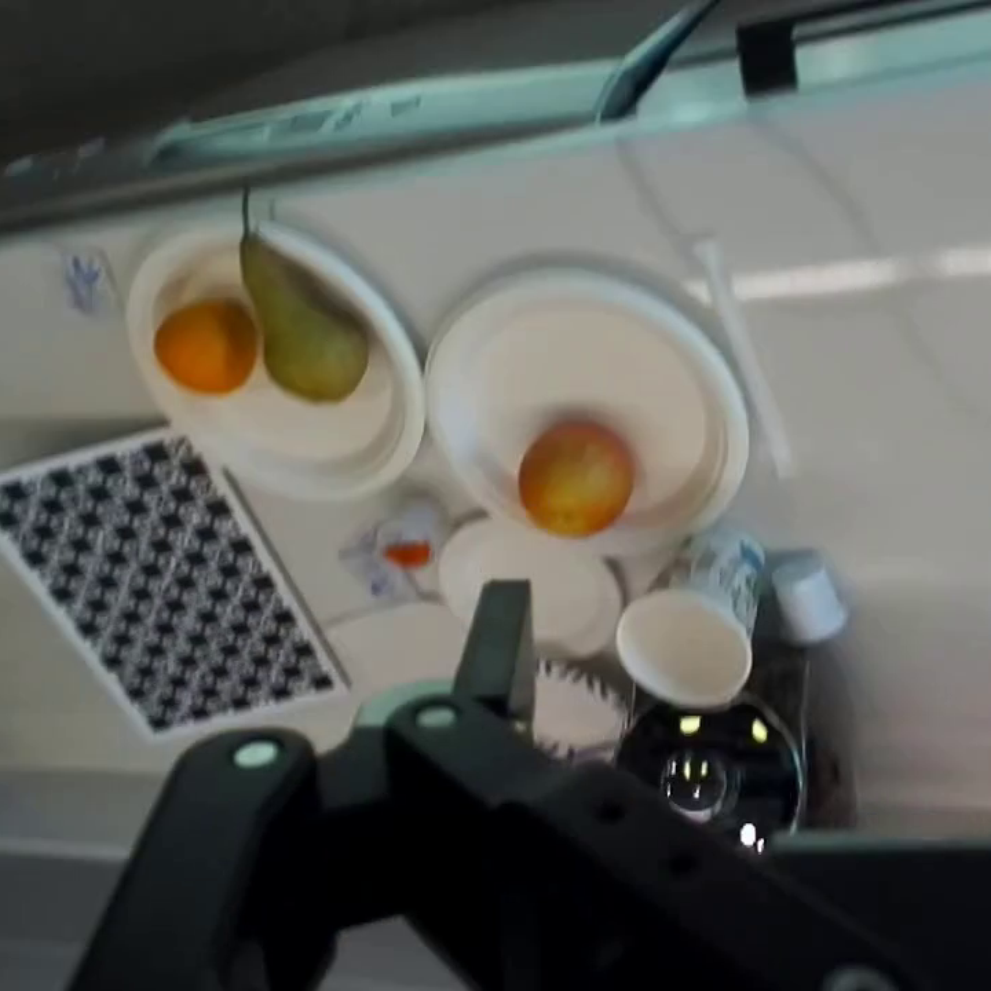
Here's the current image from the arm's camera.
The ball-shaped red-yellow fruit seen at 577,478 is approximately 82mm in width.
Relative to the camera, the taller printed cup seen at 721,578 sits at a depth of 650mm.
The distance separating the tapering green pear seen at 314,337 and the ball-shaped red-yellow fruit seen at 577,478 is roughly 202mm.
